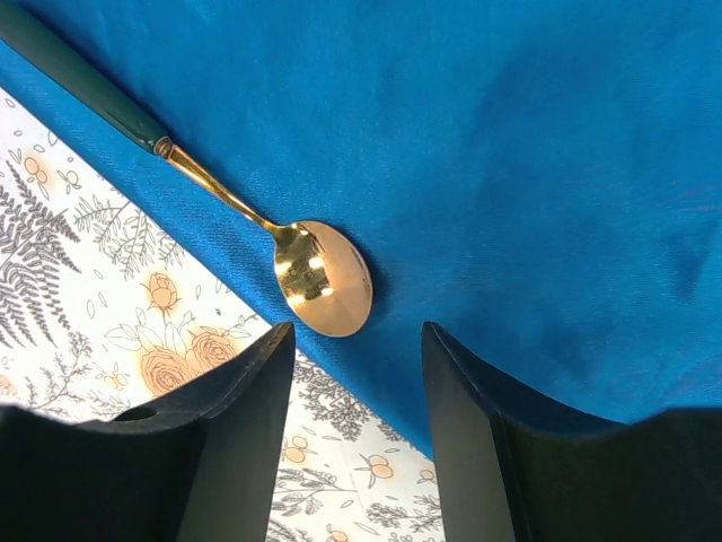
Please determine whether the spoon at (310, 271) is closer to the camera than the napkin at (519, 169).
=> no
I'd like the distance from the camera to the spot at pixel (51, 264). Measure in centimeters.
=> 23.1 cm
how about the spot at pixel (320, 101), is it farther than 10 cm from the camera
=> yes
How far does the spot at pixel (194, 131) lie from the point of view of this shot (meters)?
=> 0.165 m
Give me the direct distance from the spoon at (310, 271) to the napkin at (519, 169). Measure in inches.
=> 3.1 in
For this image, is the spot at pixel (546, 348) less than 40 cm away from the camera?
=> yes
